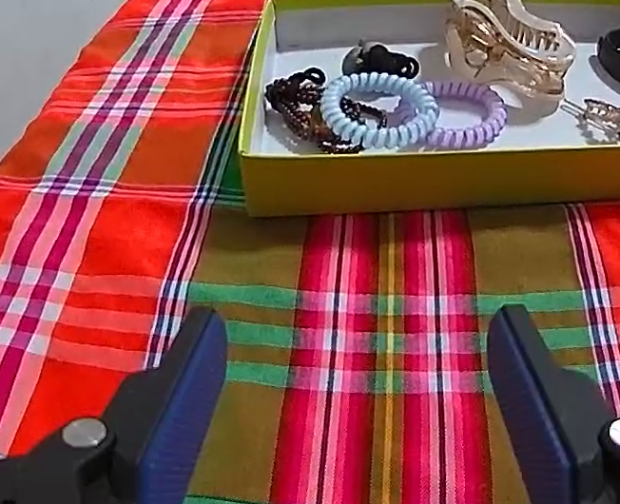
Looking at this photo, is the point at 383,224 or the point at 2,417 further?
the point at 383,224

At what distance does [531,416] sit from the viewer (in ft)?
0.29

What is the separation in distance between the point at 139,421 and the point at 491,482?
0.12 metres

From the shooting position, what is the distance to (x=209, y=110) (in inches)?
11.76

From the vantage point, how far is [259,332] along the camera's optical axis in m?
0.21

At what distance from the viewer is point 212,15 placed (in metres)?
0.36

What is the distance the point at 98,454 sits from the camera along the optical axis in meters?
0.08

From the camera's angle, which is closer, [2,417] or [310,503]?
[310,503]

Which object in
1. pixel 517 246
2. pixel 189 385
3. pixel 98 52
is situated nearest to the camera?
pixel 189 385

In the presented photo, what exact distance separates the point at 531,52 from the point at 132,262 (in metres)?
0.21

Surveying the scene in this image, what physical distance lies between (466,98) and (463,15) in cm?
4.6

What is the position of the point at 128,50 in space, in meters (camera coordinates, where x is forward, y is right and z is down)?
(0.351, -0.120, -0.127)

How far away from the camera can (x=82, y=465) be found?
0.244 ft

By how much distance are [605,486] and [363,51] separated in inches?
10.22

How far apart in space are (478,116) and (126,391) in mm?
234

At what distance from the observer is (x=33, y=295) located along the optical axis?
22.4 centimetres

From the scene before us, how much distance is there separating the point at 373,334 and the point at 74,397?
0.362 ft

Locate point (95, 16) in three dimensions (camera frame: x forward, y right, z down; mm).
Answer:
(962, -403, -418)

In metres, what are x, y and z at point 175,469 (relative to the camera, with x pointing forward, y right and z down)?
(0.087, -0.021, 0.035)

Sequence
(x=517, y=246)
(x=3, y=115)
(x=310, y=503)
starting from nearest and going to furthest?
(x=310, y=503) → (x=517, y=246) → (x=3, y=115)

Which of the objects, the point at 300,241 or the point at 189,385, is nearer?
the point at 189,385

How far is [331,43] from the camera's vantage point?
33.3 centimetres

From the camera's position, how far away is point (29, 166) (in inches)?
10.90
